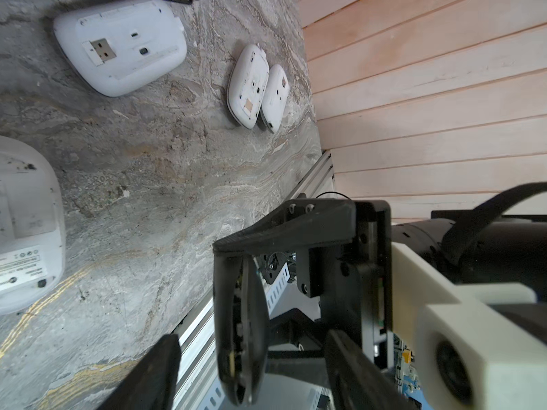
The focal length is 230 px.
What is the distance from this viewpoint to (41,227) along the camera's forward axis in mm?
128

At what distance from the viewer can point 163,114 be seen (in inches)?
8.97

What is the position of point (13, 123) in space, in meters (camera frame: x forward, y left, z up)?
(0.137, 0.171, 0.051)

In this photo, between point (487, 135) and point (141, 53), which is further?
point (487, 135)

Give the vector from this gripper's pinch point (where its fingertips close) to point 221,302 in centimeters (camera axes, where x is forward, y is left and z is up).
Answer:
(1.6, 1.7, 0.8)

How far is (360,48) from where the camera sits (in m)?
0.503

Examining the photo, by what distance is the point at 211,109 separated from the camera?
11.21 inches

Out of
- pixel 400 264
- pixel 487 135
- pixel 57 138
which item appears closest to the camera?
pixel 400 264

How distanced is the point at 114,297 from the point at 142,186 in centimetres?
9.6

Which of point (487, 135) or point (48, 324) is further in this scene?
point (487, 135)

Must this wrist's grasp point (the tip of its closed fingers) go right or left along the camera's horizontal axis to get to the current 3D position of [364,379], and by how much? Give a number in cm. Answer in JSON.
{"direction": "right", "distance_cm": 3.5}

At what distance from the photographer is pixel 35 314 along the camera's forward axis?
14.4 cm

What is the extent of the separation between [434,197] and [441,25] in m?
0.339

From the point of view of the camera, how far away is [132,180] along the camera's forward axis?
202mm

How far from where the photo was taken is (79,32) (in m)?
0.153

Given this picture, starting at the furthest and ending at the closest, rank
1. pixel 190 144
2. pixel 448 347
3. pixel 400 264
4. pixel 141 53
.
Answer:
pixel 190 144 > pixel 141 53 > pixel 400 264 > pixel 448 347

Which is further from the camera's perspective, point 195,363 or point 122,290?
point 195,363

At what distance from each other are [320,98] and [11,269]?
0.596 m

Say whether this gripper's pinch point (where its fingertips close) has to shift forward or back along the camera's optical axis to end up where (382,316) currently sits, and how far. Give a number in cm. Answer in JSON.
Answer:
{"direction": "forward", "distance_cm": 4.6}

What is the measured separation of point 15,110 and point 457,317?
0.260 metres

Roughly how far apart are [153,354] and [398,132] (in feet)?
2.029

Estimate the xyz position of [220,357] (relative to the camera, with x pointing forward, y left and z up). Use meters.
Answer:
(0.106, 0.026, -0.068)

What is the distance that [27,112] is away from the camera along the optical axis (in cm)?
14.2

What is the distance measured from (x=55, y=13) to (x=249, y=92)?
20.1cm

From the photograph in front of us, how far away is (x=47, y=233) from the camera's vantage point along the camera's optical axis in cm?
13.1

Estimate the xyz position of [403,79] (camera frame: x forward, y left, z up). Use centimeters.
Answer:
(50.6, -26.5, 24.2)

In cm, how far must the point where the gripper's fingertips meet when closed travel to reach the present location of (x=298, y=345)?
10.2
